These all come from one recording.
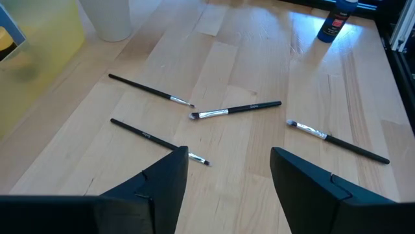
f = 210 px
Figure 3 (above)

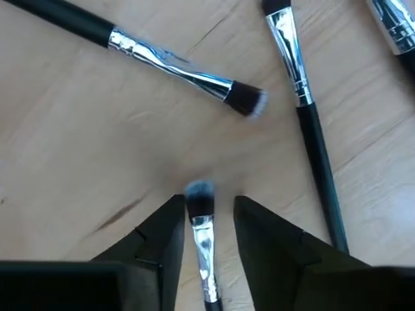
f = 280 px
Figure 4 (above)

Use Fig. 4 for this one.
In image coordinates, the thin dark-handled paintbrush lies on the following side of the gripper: right.
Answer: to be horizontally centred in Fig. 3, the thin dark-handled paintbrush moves right.
